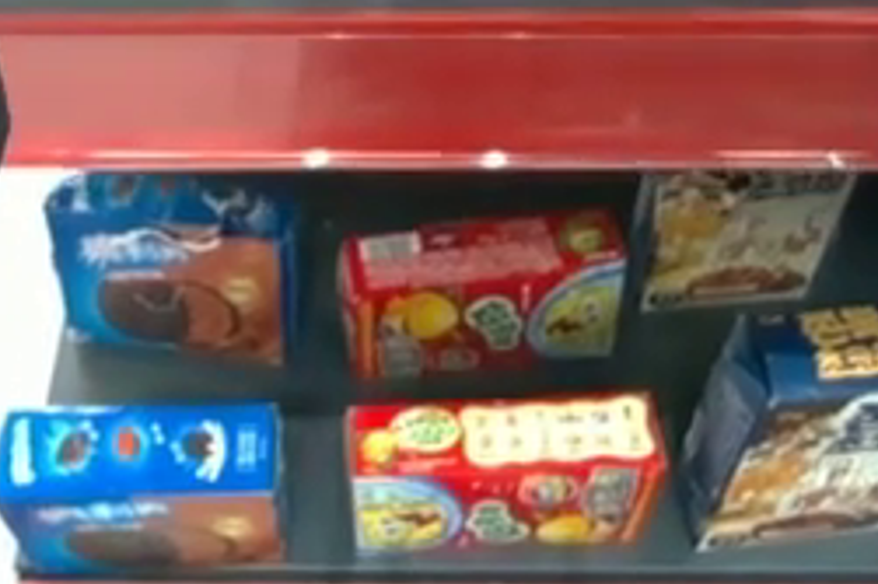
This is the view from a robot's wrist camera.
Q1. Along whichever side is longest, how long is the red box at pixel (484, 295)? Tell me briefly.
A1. Around 152mm, longest side.

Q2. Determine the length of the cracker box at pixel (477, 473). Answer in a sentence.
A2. It comes to about 151mm.

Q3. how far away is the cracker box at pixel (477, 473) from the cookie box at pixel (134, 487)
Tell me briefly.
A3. approx 167mm

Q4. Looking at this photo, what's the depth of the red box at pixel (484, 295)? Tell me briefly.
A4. Maybe 630mm.

